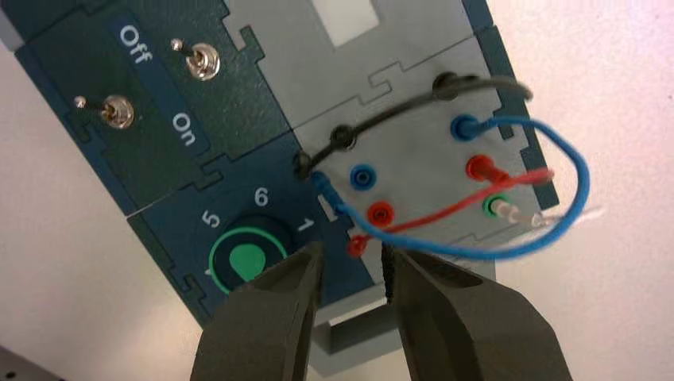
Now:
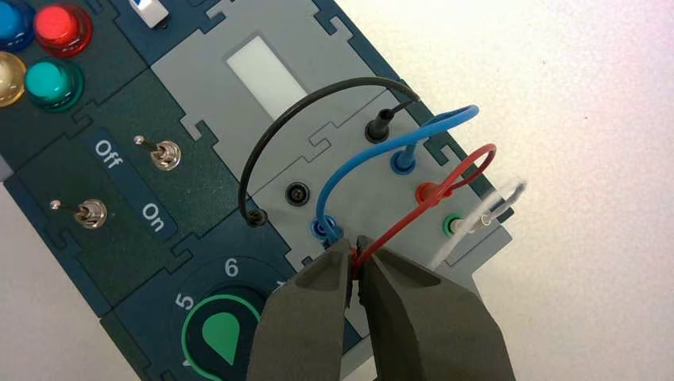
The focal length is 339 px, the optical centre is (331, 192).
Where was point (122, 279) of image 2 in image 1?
[149, 185]
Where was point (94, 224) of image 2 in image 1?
[121, 124]
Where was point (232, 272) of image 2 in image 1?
[261, 202]
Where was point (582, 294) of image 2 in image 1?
[577, 267]
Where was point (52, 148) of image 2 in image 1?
[68, 22]
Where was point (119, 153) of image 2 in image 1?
[148, 46]
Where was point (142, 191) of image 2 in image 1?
[174, 98]
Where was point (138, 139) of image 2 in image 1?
[176, 44]
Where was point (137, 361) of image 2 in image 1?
[162, 261]
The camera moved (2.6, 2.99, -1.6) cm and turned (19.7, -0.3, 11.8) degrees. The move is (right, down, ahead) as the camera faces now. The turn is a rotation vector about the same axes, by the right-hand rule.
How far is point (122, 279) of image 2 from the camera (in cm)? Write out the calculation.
Same point in image 1: (149, 185)
Lens distortion: small
Corrected for the turn = (149, 185) rotated by (-19.7, 0.3, -11.8) degrees = (153, 346)
Shift in y = 346 − 279 = 67 px
Pixels from centre = 346 − 192 = 154 px
Depth = (focal length × move down − pixels from centre × move ahead) / shift = (339 × 2.99 − 154 × (-1.6)) / 67 = (1013.61 − (-246.4)) / 67 = 1260.01 / 67 = 18.8 cm
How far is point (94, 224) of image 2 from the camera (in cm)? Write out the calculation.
Same point in image 1: (121, 124)
Lens distortion: small
Corrected for the turn = (121, 124) rotated by (-19.7, 0.3, -11.8) degrees = (123, 286)
Shift in y = 286 − 224 = 62 px
Pixels from centre = 286 − 192 = 94 px
Depth = (focal length × move down − pixels from centre × move ahead) / shift = (339 × 2.99 − 94 × (-1.6)) / 62 = (1013.61 − (-150.4)) / 62 = 1164.01 / 62 = 18.8 cm
